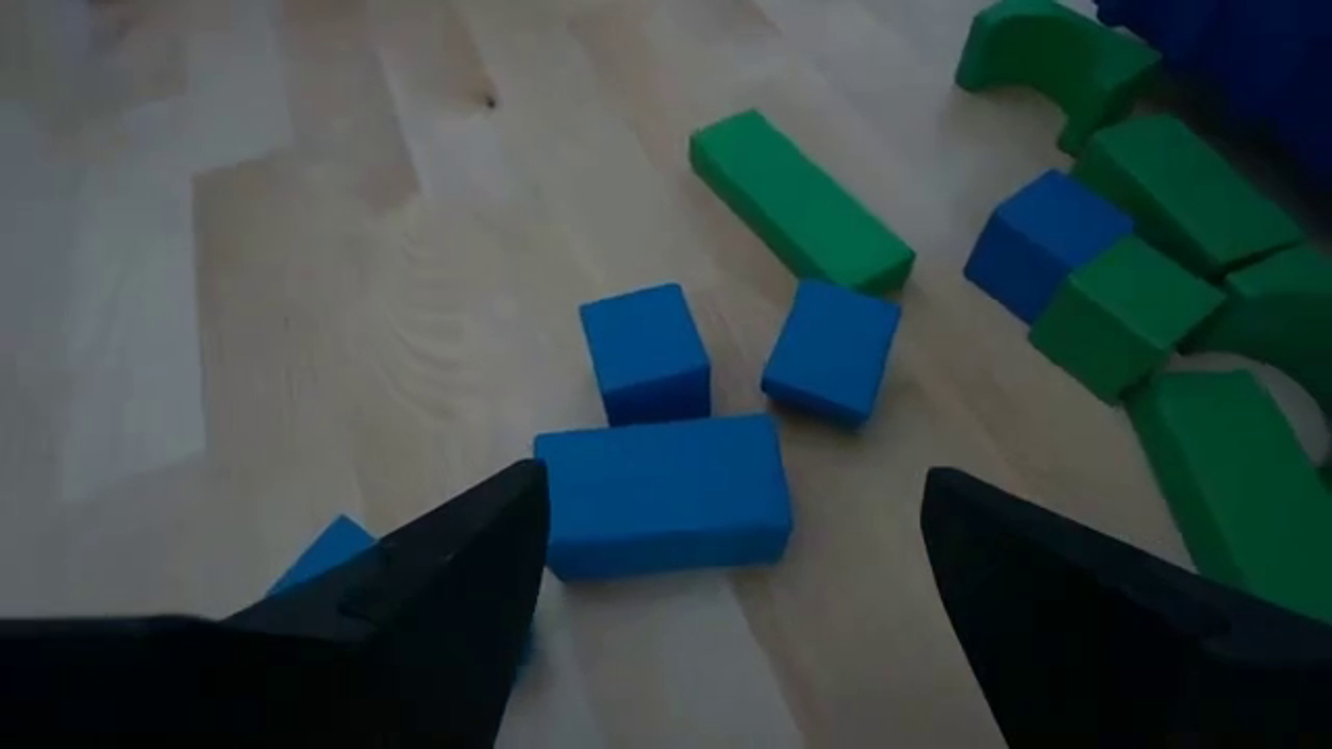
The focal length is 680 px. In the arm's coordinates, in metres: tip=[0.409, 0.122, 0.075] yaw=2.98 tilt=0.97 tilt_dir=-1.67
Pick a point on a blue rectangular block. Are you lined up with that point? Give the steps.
Blue rectangular block: at (662, 496)
Spot straight below the gripper: (739, 615)
Offset right in the picture ~ -0.016 m
Offset up in the picture ~ 0.020 m
Picture right, in the arm's axes = (cos(yaw), sin(yaw)) = (cos(2.98), sin(2.98)) = (-0.987, 0.161)
Picture up, in the arm's axes = (-sin(yaw), cos(yaw)) = (-0.161, -0.987)
Move = offset right * picture right + offset up * picture up = -0.016 * (-0.987, 0.161) + 0.020 * (-0.161, -0.987) = (0.013, -0.022) m
New position = tip + move = (0.409, 0.122) + (0.013, -0.022) = (0.422, 0.100) m
Distance to move = sqrt(0.013**2 + (-0.022)**2) = 0.026 m
Lined up (within 0.02 m)? 0.026 >= 0.02, so no
